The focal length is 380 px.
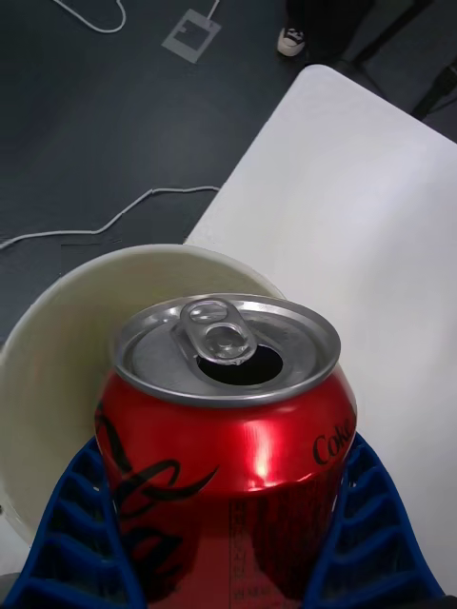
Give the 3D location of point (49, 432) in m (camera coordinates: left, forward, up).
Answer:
(0.129, 0.270, -0.092)

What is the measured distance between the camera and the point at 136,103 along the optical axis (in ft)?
4.664

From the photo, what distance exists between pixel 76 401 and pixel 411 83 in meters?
1.915

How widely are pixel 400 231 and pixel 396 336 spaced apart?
0.161 meters

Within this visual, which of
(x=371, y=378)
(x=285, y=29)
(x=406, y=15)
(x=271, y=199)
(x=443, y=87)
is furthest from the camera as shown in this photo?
(x=285, y=29)

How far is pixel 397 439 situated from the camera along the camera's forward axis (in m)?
0.486

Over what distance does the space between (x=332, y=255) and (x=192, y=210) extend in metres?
0.911

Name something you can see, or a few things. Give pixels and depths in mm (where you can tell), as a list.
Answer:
- can (223, 428)
- green bin (58, 382): 286 mm

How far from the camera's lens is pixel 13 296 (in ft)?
3.958

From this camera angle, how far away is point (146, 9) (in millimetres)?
1527

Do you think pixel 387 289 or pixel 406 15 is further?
pixel 406 15

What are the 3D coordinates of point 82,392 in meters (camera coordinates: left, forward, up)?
(0.126, 0.324, -0.075)

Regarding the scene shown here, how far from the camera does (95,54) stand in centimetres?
144.6

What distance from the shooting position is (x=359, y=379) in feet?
1.629

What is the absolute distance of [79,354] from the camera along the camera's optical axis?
12.18 inches

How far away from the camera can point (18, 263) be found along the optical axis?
123.1 cm

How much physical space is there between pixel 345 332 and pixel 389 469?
18.3cm
